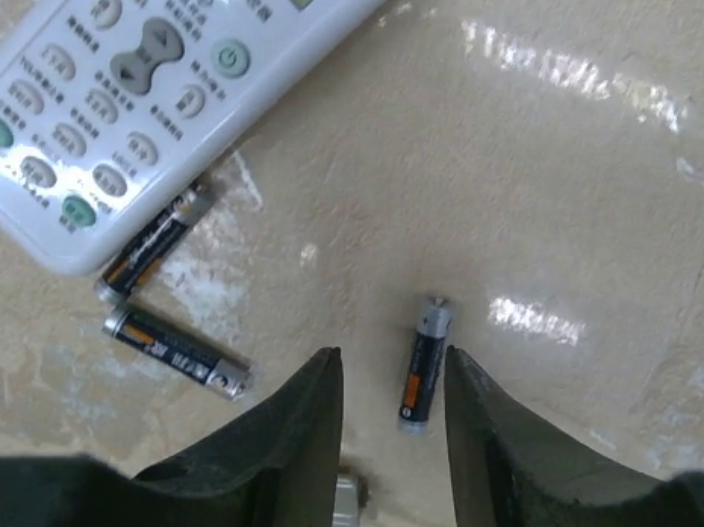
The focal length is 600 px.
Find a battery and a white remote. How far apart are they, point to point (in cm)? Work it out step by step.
Battery: at (135, 326), depth ≈ 16.9 cm
White remote: at (179, 26), depth ≈ 12.9 cm
Offset in the image plane ≈ 7.3 cm
Depth offset = 16.9 − 12.9 = 4.0 cm
Total distance = √(offset in the image plane² + depth offset²) = √(7.3² + 4.0²) = 8.3 cm
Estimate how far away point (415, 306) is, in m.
0.175
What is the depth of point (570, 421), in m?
0.187
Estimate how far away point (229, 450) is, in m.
0.083
